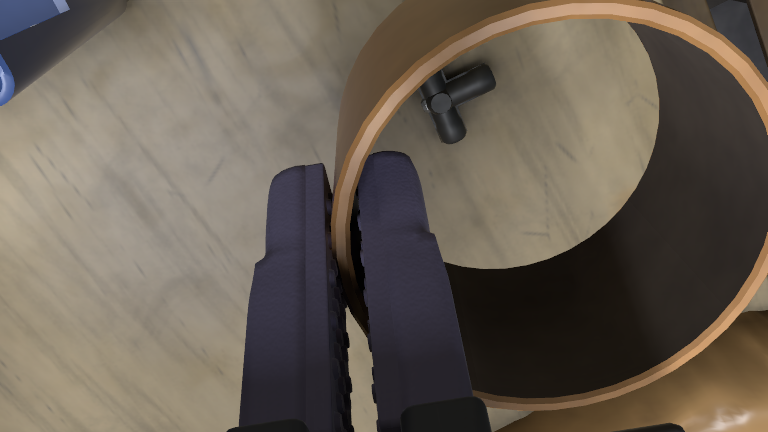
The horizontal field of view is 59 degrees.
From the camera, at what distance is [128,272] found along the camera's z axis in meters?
0.302

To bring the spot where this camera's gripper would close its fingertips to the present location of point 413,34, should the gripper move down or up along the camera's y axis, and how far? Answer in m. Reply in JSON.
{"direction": "up", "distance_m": 0.025}

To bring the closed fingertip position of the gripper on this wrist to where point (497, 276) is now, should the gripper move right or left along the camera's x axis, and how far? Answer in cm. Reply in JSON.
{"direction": "right", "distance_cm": 3.4}

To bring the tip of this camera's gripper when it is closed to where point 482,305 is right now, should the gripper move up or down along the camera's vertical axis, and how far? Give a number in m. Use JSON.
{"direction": "down", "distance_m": 0.025}

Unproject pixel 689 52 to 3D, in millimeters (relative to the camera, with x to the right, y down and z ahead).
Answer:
(51, -27, 114)

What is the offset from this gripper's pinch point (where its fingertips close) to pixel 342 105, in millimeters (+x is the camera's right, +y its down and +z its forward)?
(-1, -18, 9)

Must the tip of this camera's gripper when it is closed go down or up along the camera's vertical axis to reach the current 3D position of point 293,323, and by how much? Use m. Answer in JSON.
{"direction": "down", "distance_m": 0.020}

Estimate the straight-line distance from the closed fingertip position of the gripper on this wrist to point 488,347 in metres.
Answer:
0.043

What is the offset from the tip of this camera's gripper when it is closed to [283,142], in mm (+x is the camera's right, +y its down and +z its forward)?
(-35, -26, 155)

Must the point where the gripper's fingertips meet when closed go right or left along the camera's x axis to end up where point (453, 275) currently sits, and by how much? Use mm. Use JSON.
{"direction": "right", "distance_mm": 23}

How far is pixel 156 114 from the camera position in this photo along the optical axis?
27.5cm

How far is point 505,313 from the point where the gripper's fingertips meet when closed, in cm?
4.8

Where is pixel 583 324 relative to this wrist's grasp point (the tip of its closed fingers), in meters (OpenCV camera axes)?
(0.049, 0.027, 0.013)

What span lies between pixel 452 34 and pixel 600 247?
82 millimetres

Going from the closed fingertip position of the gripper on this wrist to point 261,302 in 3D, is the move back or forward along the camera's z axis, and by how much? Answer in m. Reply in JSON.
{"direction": "back", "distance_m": 0.030}

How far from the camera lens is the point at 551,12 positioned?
0.095 meters

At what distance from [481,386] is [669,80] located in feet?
0.240

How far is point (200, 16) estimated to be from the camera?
0.261 metres

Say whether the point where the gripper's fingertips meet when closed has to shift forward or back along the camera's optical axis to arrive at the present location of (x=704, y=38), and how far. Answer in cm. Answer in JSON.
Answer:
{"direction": "back", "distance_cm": 3.3}

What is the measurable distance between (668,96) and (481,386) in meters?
0.073
